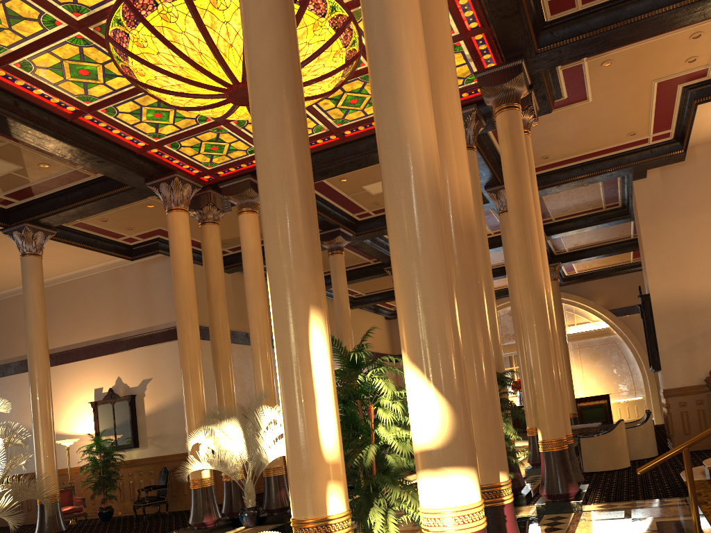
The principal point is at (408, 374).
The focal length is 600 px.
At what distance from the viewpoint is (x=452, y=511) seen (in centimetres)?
322

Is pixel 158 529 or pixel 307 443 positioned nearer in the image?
pixel 307 443

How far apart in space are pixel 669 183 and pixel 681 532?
9.45m

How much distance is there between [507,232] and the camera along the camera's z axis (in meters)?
12.3

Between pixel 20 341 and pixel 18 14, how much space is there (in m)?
11.9

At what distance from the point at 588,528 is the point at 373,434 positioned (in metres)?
3.39

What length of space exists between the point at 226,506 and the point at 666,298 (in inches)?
382

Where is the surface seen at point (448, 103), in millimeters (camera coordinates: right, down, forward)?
(293, -1891, 4211)

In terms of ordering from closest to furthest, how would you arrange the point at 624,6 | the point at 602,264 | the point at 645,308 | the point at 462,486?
the point at 462,486 → the point at 624,6 → the point at 645,308 → the point at 602,264

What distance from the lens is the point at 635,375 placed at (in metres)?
23.3

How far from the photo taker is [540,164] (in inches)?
482

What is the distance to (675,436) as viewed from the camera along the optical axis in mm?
12629

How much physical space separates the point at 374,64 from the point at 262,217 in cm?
110

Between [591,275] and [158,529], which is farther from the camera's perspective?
[591,275]

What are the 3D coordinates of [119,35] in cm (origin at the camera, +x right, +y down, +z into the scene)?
(-317, -372, 663)

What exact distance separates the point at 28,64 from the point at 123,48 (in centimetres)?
135

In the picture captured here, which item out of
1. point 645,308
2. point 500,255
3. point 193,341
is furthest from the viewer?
point 500,255

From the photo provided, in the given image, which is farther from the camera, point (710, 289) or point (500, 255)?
point (500, 255)

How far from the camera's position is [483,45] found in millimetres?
7972

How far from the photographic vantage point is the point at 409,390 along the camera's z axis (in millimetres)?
3374

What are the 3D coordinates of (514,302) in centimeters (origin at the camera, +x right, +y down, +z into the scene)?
(223, -144, 1221)

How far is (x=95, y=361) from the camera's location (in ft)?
50.0

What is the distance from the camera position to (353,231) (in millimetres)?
14200
